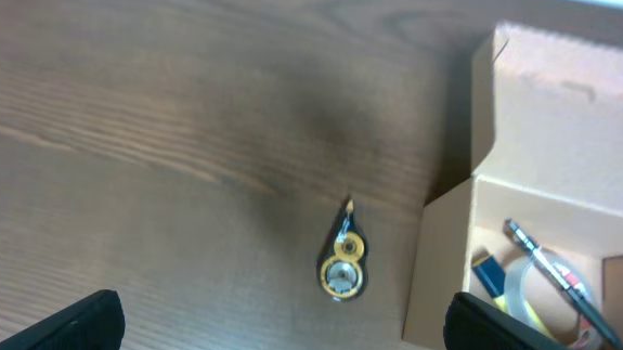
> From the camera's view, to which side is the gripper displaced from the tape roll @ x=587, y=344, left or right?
left
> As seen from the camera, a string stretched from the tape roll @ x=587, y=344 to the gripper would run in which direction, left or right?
left
